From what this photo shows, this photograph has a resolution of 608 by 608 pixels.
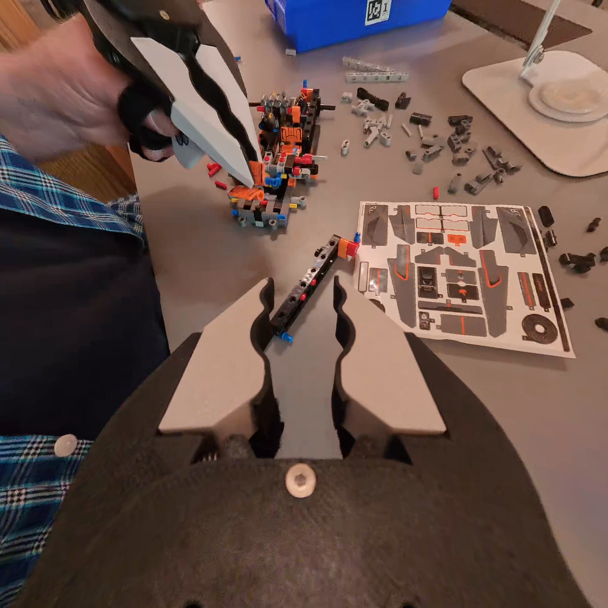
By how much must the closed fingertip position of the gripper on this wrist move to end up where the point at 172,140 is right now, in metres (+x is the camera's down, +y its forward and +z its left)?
(-0.114, 0.049, 0.105)

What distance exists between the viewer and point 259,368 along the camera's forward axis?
0.257 feet

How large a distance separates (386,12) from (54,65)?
48.6cm

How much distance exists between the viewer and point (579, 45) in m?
0.368

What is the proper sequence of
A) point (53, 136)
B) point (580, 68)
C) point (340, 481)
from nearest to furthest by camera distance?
point (340, 481) < point (53, 136) < point (580, 68)

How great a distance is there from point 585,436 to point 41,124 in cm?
46.3

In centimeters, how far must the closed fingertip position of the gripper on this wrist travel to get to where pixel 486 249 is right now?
18.5

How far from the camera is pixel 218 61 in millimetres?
189

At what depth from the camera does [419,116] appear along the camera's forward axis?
31.7 cm

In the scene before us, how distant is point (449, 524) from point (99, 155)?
0.869m

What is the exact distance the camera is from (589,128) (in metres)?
0.290

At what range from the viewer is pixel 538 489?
16.0 cm

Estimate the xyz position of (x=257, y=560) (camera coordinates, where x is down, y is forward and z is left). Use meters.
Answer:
(0.040, 0.040, 0.007)

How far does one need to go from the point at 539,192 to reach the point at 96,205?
43.1 centimetres

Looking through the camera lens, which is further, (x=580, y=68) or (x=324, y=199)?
(x=580, y=68)

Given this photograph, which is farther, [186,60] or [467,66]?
[467,66]

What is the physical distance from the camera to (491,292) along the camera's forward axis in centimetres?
21.1

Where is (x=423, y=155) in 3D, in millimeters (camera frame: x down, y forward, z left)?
(-170, 292, -137)

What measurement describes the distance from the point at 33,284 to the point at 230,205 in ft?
0.604

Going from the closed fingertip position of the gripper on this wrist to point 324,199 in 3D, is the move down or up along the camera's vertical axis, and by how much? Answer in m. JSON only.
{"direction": "up", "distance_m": 0.101}

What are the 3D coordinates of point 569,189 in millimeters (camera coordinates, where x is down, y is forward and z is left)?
(-116, 259, -270)

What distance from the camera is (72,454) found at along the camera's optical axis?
0.474 feet

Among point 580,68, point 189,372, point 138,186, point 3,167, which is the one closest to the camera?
point 189,372

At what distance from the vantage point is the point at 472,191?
0.872ft

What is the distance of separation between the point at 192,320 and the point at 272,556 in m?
0.214

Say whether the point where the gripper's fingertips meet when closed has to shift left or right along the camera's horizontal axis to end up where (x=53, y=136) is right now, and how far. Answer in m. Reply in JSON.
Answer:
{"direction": "left", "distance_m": 0.212}

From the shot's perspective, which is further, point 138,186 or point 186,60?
point 138,186
